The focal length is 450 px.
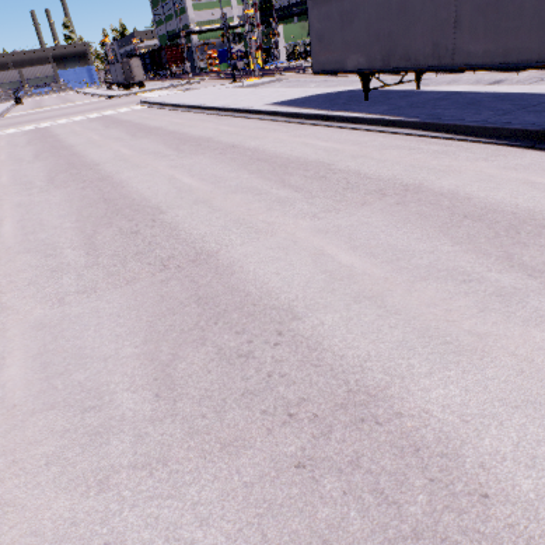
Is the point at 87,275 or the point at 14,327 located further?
the point at 87,275

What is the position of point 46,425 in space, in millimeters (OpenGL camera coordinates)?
(-1777, -1199, -3447)

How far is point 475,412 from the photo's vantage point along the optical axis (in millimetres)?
3077

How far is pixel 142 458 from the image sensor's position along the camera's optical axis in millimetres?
3041

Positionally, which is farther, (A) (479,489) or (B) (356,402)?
(B) (356,402)

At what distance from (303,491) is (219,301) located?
99.1 inches

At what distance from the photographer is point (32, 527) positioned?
266cm

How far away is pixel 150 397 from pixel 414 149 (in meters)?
8.28

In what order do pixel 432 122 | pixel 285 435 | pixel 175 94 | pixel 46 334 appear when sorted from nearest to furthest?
1. pixel 285 435
2. pixel 46 334
3. pixel 432 122
4. pixel 175 94

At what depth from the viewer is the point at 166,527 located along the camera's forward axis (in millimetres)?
2568

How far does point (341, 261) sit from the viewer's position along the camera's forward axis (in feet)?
17.7

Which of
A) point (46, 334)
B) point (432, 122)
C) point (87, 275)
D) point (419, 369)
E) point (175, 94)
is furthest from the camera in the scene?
point (175, 94)

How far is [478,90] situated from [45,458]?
15586 mm

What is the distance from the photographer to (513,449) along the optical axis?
279cm

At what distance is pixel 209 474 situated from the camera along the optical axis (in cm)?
287

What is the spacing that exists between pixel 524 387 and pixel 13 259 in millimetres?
6973

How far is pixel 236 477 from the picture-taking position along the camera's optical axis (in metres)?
2.82

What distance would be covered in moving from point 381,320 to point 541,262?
6.40ft

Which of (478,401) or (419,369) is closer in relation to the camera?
(478,401)

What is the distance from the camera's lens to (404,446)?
2895 mm

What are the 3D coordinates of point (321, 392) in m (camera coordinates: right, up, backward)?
(0.36, -0.91, -3.42)

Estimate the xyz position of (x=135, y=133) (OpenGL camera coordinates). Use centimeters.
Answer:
(-580, 582, -1860)

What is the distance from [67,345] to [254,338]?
1923mm
